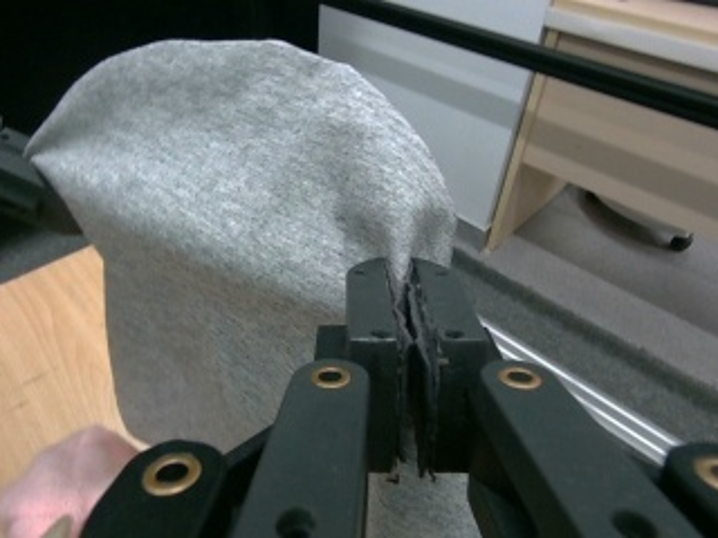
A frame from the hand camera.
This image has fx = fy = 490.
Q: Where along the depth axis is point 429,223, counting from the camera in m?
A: 0.126 metres
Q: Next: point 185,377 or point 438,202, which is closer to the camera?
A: point 438,202
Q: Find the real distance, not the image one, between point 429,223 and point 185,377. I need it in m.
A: 0.113 metres
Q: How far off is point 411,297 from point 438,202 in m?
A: 0.037 metres
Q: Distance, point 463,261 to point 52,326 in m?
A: 1.213 metres
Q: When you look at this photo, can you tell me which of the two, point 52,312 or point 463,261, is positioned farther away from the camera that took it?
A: point 463,261
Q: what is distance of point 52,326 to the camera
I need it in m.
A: 0.483 metres
